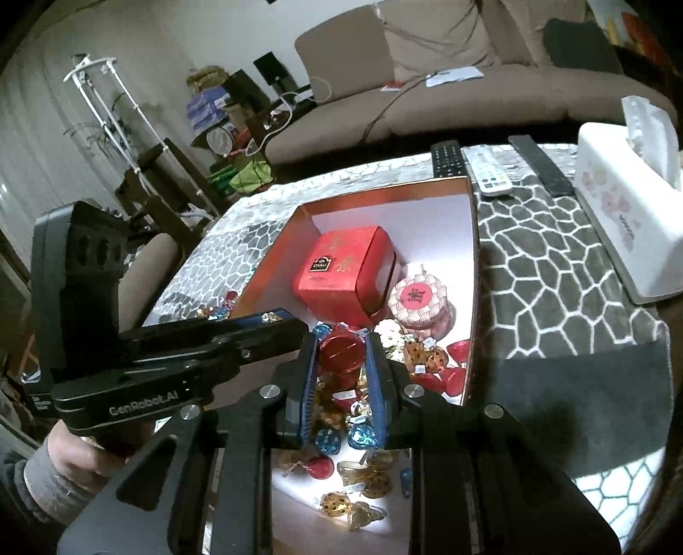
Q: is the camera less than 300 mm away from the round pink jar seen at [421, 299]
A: Yep.
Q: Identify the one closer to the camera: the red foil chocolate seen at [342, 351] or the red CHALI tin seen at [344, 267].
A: The red foil chocolate.
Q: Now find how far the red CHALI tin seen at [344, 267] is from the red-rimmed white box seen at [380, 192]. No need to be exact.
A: 70 mm.
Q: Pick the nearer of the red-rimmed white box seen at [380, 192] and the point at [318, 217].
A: The red-rimmed white box seen at [380, 192].
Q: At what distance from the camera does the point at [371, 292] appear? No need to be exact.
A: 202 mm.
